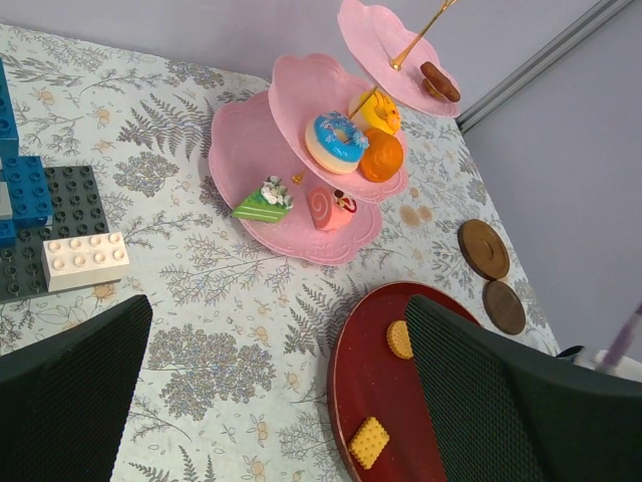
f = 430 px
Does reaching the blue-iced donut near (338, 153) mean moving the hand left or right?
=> right
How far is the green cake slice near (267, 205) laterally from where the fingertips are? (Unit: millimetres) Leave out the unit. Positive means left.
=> +19
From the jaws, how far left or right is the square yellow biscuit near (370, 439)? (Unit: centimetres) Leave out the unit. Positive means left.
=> -9
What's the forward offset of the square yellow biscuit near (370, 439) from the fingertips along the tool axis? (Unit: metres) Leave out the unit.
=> 0.06
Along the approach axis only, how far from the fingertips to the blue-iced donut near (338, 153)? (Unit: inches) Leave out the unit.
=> 11
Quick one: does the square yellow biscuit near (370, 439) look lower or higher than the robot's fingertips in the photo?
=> lower
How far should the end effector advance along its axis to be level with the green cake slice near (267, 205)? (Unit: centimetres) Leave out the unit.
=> 27
